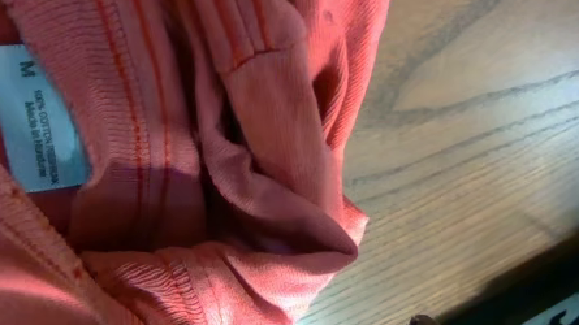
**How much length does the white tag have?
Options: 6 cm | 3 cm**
3 cm

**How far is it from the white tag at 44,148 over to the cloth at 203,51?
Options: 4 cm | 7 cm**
4 cm

